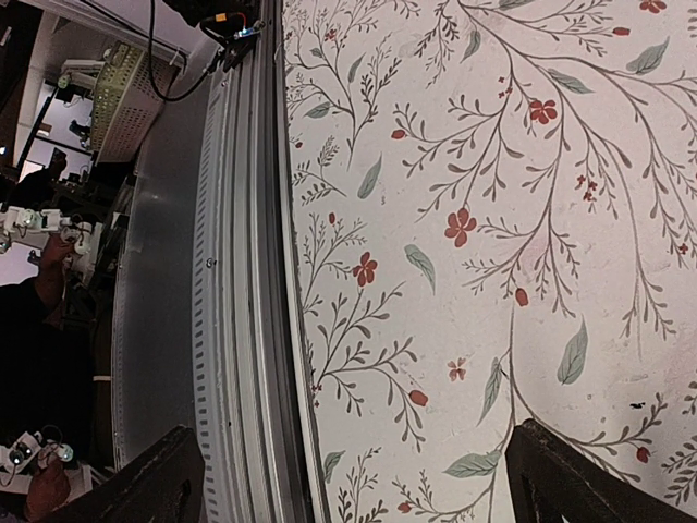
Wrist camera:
Question: Is pixel (176,318) out past 19 cm from the camera?
Answer: Yes

Question: What's the distance from my viewpoint to pixel (380,207)? In centimetres, please. Reply in plain English.
Answer: 21.8 cm or so.

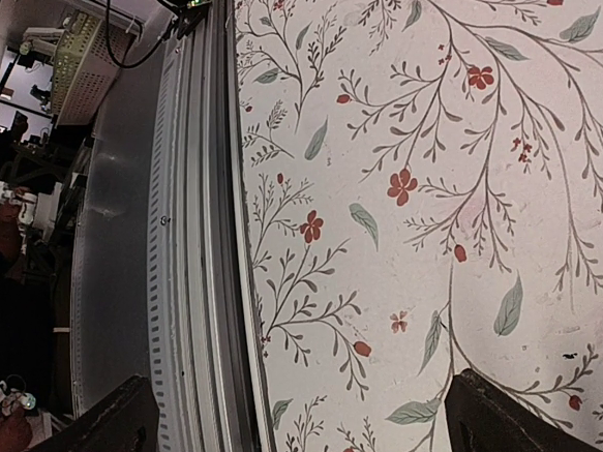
Question: Is pixel (441,226) out past 7 cm from the camera?
Answer: Yes

Question: What's the distance from my viewpoint to pixel (412,200)? In centimetres, please. Reply in plain English.
Answer: 17.4 cm or so.

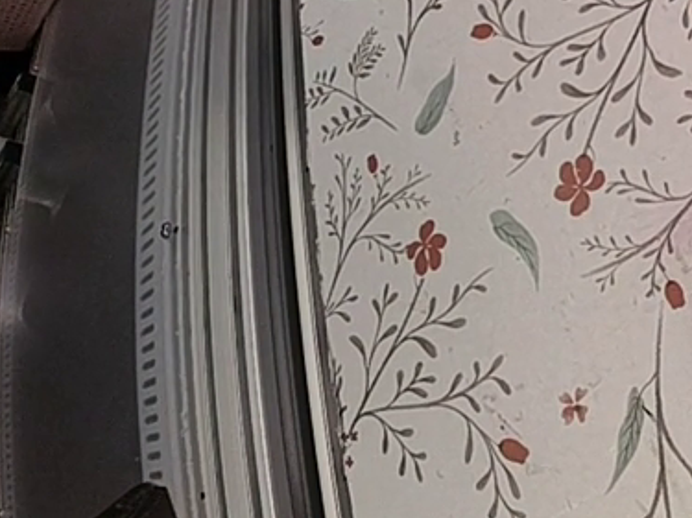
Question: Is pixel (301,297) out past 70 cm from the camera?
Answer: No

Question: What's the distance from my viewpoint to pixel (646,406)? In centimetres, please. Reply in plain English.
Answer: 16.0 cm or so.

